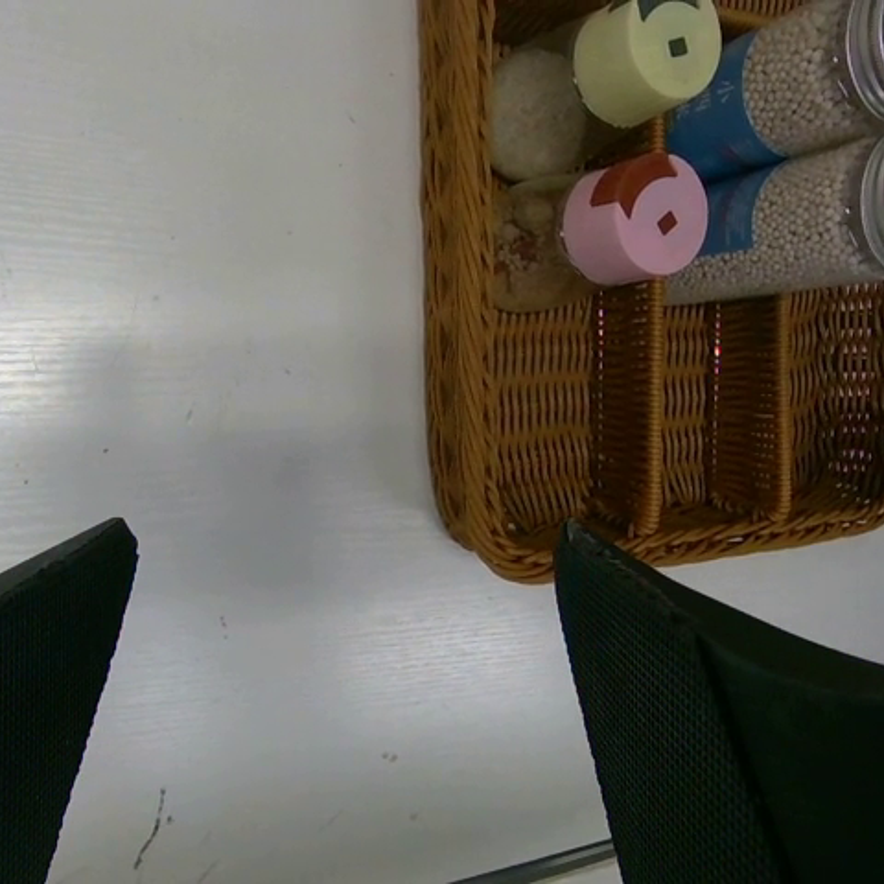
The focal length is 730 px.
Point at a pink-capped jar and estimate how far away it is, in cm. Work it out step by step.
Pixel: (579, 234)
Opposite edges: (583, 174), (609, 287)
Size in the image = √((609 − 583)² + (287 − 174)²) = 116 px
True size ≈ 4.6 cm
Distance = focal length × true size / size in the image = 730 × 4.6 / 116 = 28.9 cm
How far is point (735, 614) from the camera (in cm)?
9.5
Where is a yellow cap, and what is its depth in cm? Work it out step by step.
Pixel: (645, 54)
Opposite edges: (575, 63), (717, 63)
Size in the image = 717 − 575 = 142 px
True size ≈ 5.4 cm
Distance = focal length × true size / size in the image = 730 × 5.4 / 142 = 27.8 cm
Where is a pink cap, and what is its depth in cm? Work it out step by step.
Pixel: (636, 216)
Opposite edges: (565, 247), (706, 198)
Size in the image = √((706 − 565)² + (247 − 198)²) = 149 px
True size ≈ 5.6 cm
Distance = focal length × true size / size in the image = 730 × 5.6 / 149 = 27.4 cm
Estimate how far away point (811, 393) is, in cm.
45.9
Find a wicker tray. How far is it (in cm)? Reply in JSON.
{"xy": [713, 431], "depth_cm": 42.7}
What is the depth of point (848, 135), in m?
0.287
